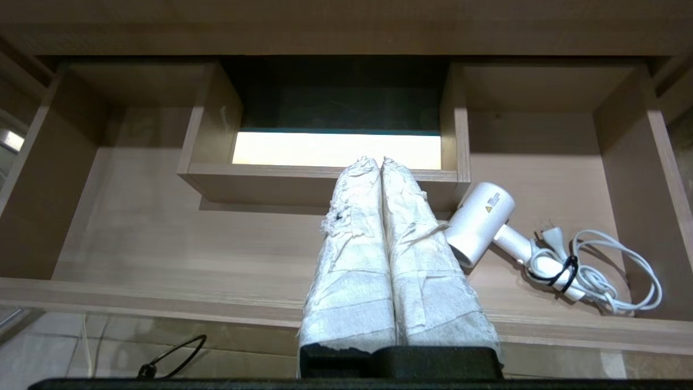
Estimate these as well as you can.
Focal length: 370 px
In the depth comparison of the hair dryer seen at (x=482, y=222) and the drawer seen at (x=152, y=237), the closer one is the hair dryer.
Pixel (x=585, y=215) appears at a camera distance of 56 cm.
distance from the hair dryer seen at (x=482, y=222) to the drawer seen at (x=152, y=237) is roughly 51 cm
Comparing pixel (x=547, y=62) and pixel (x=518, y=150), the more distant object is pixel (x=518, y=150).
For pixel (x=285, y=151) versus pixel (x=482, y=222), closer to the camera is pixel (x=482, y=222).
Measured point to point, pixel (x=592, y=213) and pixel (x=482, y=222) are 20 cm apart.
